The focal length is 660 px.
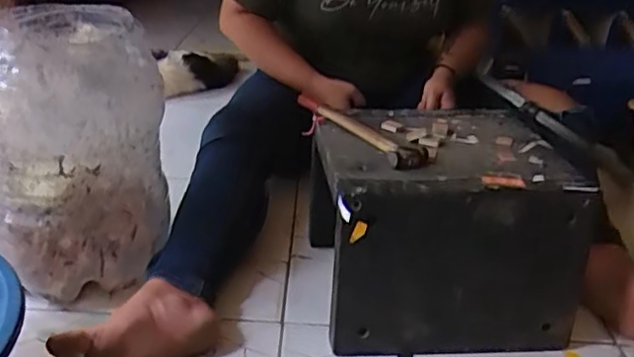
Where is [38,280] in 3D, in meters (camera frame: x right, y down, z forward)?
(-0.335, 0.123, 0.780)

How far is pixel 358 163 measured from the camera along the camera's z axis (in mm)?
742

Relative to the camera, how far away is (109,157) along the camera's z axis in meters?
0.75

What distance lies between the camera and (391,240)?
0.70 metres

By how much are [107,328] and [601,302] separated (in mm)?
582

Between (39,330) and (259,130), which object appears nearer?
(39,330)

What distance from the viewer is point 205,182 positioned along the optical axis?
97.6cm

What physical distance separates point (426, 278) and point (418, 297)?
23 mm

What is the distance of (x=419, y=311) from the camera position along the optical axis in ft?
2.42

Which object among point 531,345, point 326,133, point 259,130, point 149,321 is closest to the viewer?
point 149,321

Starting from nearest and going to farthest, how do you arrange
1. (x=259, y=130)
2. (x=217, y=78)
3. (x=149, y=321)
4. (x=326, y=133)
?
1. (x=149, y=321)
2. (x=326, y=133)
3. (x=259, y=130)
4. (x=217, y=78)

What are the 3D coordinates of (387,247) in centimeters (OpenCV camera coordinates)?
(7.5, 7.2, 70.2)

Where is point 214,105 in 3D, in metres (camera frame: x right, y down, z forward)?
(-0.233, -0.167, 1.480)

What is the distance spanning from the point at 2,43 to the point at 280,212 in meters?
0.46

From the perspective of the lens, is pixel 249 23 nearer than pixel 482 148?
No

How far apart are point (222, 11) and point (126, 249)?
50.7 cm

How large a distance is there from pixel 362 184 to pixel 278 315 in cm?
23.2

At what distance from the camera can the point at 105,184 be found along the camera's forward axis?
75.7cm

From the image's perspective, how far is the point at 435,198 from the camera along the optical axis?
69.5cm

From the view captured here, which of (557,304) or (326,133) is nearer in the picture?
(557,304)

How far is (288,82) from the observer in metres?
1.13

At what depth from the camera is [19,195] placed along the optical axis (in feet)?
2.42

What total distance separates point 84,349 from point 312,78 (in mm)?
621
